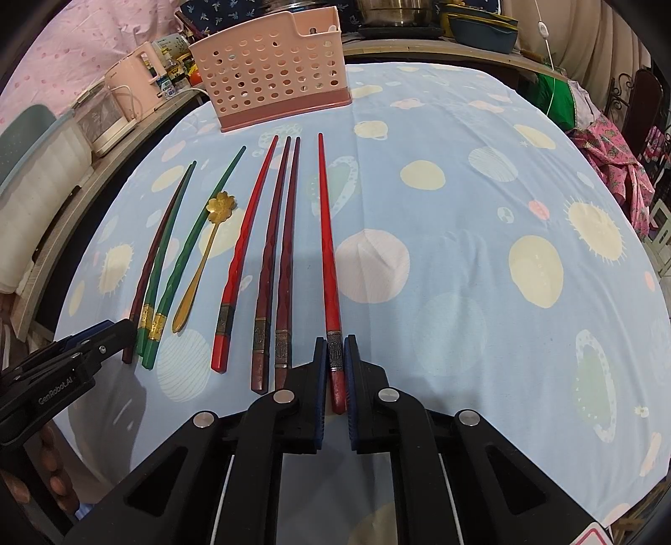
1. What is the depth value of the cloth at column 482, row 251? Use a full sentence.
The cloth at column 482, row 251 lies at roughly 13.8 centimetres from the camera.
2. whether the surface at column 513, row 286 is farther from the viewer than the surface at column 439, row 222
no
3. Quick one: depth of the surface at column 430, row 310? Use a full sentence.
The camera sees the surface at column 430, row 310 at a depth of 12.7 centimetres.
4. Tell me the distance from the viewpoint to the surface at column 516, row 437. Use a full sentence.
From the viewpoint of this photo, the surface at column 516, row 437 is 8.4 centimetres away.
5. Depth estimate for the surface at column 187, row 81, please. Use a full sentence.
The camera sees the surface at column 187, row 81 at a depth of 64.8 centimetres.
